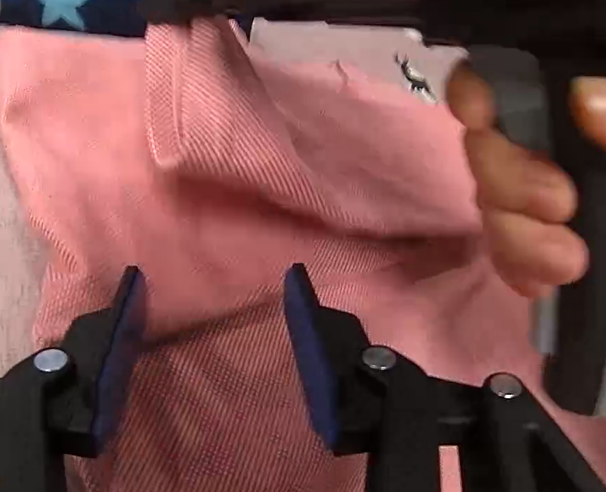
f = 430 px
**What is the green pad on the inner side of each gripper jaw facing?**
The pads are blue, not green; they face the gap between the jaws.

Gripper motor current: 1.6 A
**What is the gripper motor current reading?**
1.6 A

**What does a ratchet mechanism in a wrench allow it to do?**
It lets the wrench turn a fastener in one direction while swinging back freely in the other.

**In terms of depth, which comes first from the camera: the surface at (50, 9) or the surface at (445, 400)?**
the surface at (445, 400)

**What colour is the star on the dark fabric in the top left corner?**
The star is light blue.

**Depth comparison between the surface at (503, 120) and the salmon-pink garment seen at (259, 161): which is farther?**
the salmon-pink garment seen at (259, 161)

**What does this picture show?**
A black two-jawed gripper is held over a rumpled pink piece of fabric, with a person's fingers visible at the right.

